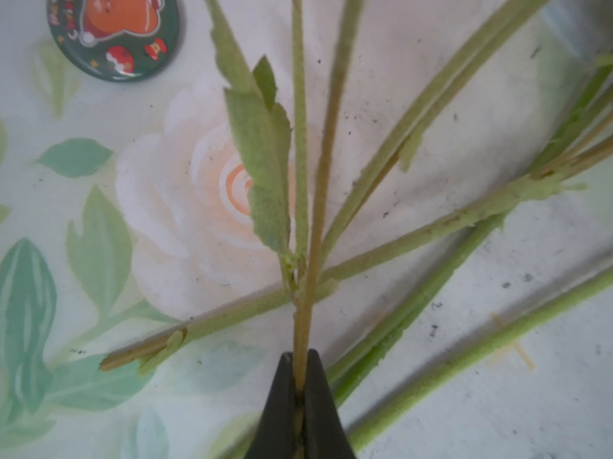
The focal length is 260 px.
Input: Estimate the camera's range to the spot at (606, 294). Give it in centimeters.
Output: About 13.3 cm.
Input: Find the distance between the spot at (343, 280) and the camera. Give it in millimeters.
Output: About 117 mm.
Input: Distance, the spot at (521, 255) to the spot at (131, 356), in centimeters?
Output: About 18.1 cm.
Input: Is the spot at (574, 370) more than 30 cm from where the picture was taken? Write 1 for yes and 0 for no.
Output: 0
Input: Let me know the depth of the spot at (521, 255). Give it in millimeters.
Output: About 127 mm.
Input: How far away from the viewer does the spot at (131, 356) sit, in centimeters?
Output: About 10.6 cm.
